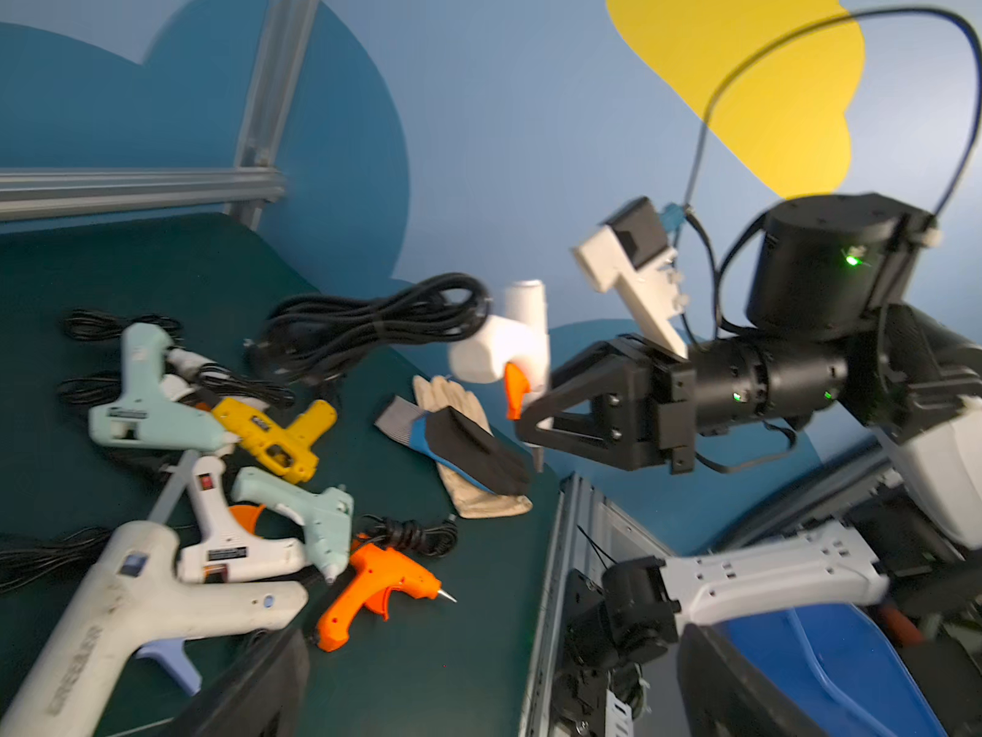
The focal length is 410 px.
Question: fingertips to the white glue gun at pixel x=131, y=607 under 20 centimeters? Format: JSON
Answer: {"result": false}

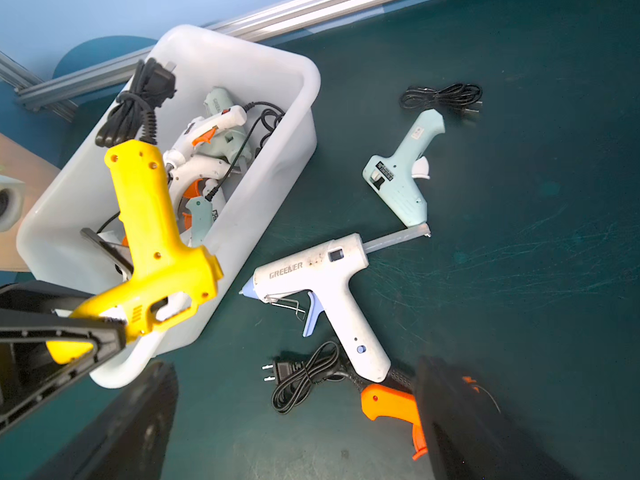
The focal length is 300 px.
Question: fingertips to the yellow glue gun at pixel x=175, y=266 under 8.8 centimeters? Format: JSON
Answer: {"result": false}

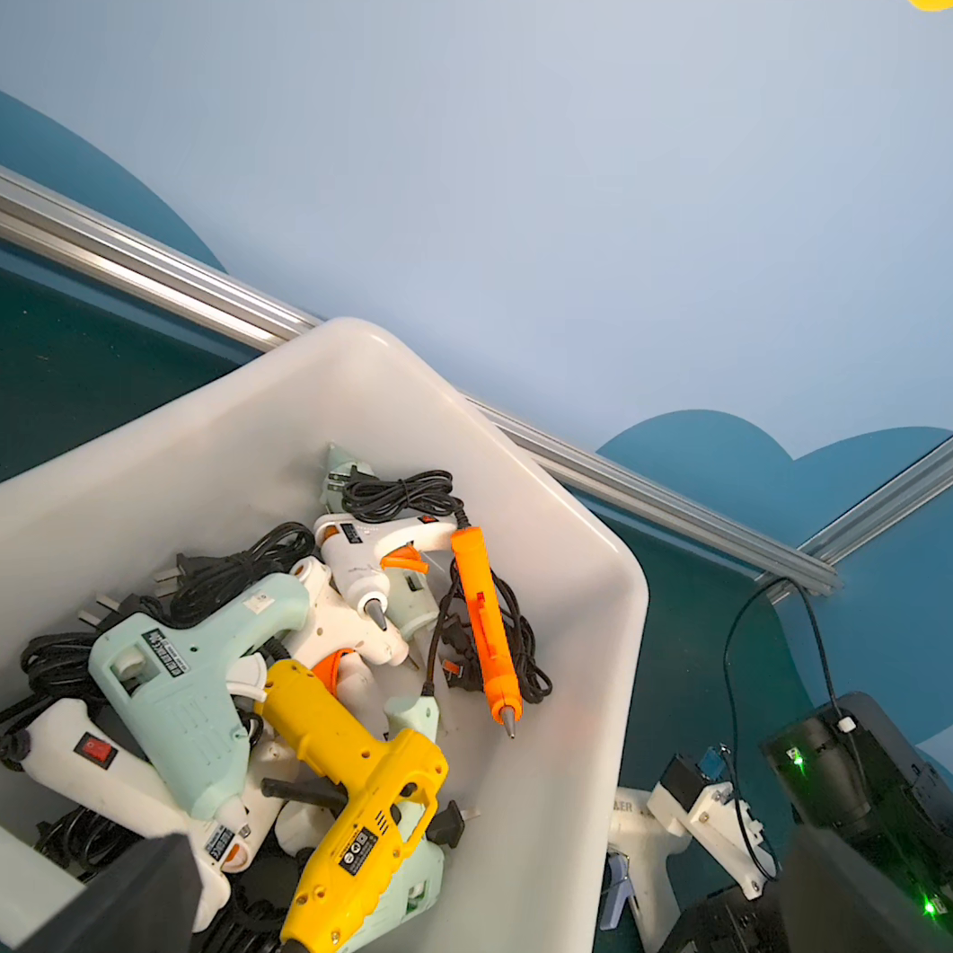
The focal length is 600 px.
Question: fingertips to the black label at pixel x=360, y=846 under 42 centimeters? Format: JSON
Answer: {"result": true}

